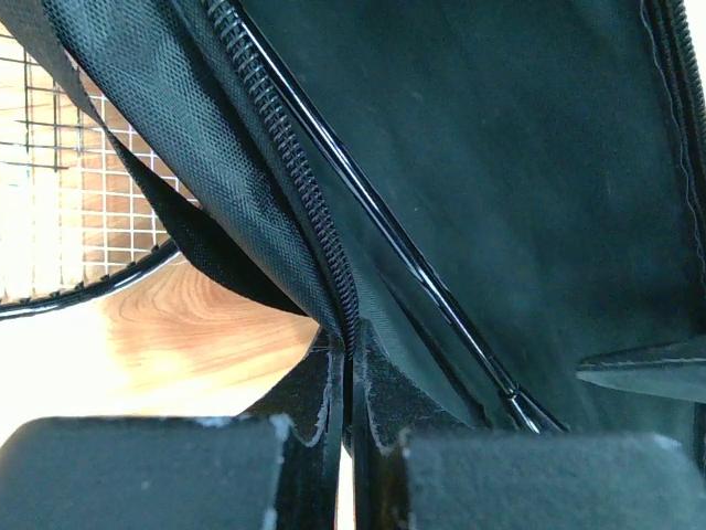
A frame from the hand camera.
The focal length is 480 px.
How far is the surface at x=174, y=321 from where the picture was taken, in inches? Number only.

8.3

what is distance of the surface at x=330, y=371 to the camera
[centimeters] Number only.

9.8

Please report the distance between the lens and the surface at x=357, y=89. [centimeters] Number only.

19.9

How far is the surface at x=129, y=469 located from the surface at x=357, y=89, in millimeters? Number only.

190

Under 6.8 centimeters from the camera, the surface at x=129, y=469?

Yes.

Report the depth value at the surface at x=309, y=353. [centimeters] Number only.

11.1

